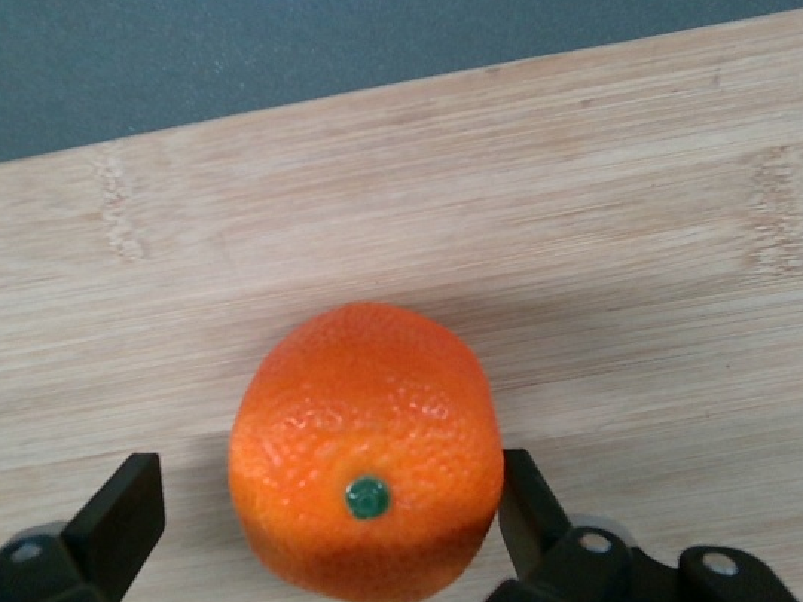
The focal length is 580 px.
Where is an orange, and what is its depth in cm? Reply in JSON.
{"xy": [366, 451], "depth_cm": 11.1}
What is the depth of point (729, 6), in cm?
16.6
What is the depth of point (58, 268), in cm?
16.8
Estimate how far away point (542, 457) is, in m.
0.173
